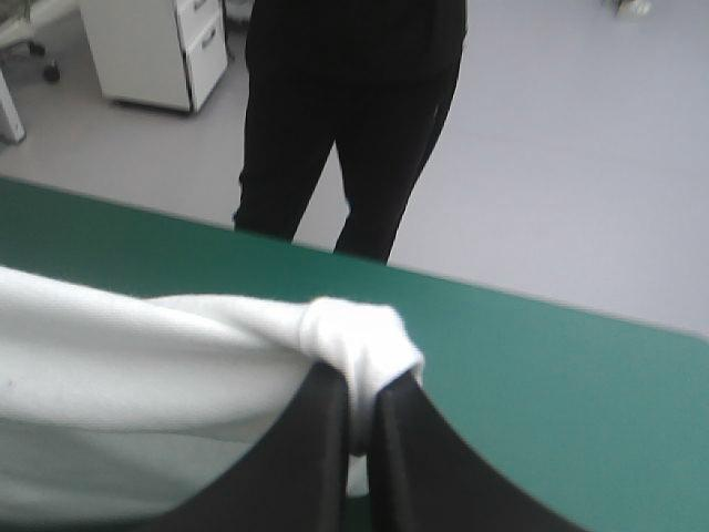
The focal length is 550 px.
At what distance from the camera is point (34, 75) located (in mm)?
2554

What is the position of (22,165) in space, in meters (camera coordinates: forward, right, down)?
(2.082, -1.245, -0.281)

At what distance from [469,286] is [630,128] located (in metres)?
2.055

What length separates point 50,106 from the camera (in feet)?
7.835

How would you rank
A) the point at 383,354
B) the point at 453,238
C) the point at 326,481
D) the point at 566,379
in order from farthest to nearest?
the point at 453,238, the point at 566,379, the point at 383,354, the point at 326,481

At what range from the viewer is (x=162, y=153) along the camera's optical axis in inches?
85.21

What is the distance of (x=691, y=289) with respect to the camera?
67.24 inches

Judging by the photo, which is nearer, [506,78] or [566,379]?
[566,379]

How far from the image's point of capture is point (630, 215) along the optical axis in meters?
1.955

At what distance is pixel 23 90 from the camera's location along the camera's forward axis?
8.087 feet

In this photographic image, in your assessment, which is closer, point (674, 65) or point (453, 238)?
point (453, 238)

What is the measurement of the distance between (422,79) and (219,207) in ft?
3.751

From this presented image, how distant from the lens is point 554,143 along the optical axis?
2.259 m

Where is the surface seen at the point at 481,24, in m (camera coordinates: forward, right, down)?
(3.083, 0.717, -1.205)

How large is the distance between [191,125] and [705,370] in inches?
82.55

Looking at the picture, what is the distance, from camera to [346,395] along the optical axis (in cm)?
9.6

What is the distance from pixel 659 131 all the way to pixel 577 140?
397mm

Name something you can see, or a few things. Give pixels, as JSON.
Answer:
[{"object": "T-shirt", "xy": [123, 376]}]
